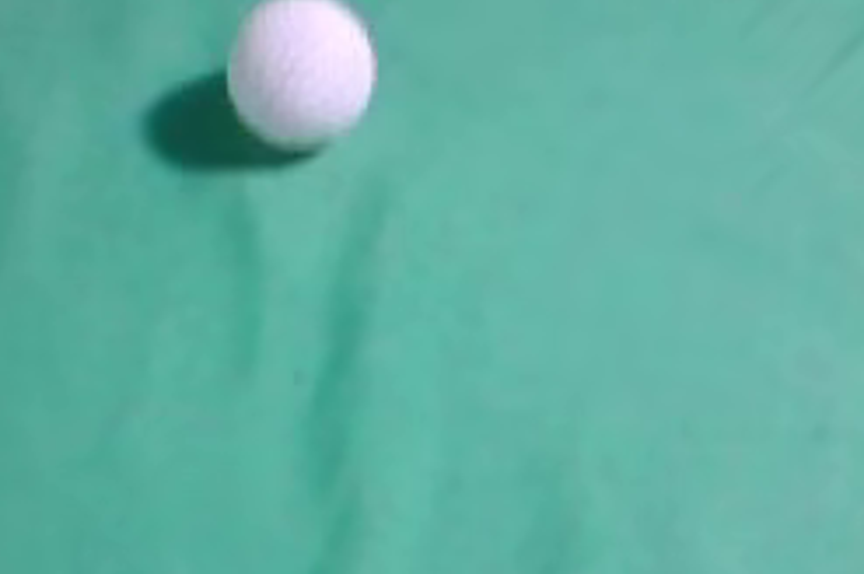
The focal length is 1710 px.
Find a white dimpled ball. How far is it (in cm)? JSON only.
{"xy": [306, 68], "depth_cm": 46.1}
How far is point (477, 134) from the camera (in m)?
0.489
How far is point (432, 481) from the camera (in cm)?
42.9
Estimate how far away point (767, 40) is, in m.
0.498
